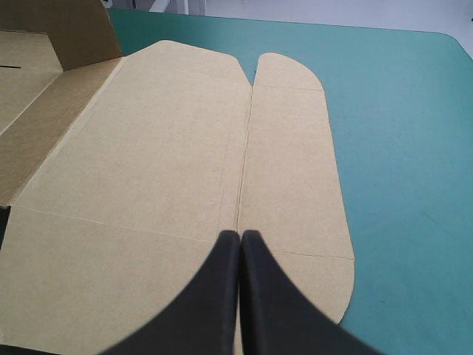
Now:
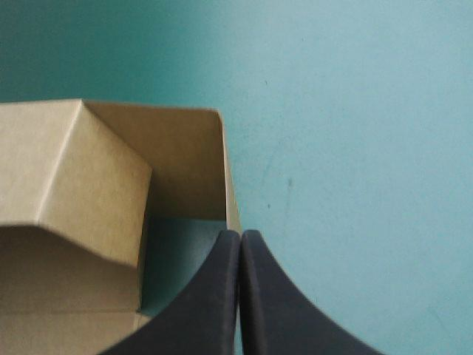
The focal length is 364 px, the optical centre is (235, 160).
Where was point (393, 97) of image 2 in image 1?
[364, 84]
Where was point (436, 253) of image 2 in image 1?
[420, 178]
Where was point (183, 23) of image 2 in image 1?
[182, 35]
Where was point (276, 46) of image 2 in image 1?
[262, 52]
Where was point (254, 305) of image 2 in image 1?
on the gripper
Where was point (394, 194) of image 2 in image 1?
[374, 139]
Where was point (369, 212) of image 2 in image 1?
[352, 149]
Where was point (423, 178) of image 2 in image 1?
[398, 130]
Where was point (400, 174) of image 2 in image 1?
[378, 126]
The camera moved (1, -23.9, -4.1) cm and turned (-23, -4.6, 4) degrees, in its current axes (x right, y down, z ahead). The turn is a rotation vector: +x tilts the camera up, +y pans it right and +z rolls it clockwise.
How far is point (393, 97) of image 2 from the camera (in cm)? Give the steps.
Same point in image 1: (364, 84)
Lens distortion: small
Without the rotation = (364, 84) rotated by (23, 4.6, -4) degrees = (416, -113)
Shift in y = -113 − 97 = -210 px
Pixels from centre = -113 − 160 = -273 px
Depth = (focal length × move down − pixels from centre × move ahead) / shift = (364 × (-23.9) − (-273) × (-4.1)) / (-210) = (-8699.6 − 1119.3) / (-210) = -9818.9 / (-210) = 46.8 cm
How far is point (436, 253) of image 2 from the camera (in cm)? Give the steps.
Same point in image 1: (420, 178)
Lens distortion: small
Without the rotation = (420, 178) rotated by (23, 4.6, -4) degrees = (470, 7)
Shift in y = 7 − 253 = -246 px
Pixels from centre = 7 − 160 = -153 px
Depth = (focal length × move down − pixels from centre × move ahead) / shift = (364 × (-23.9) − (-153) × (-4.1)) / (-246) = (-8699.6 − 627.3) / (-246) = -9326.9 / (-246) = 37.9 cm
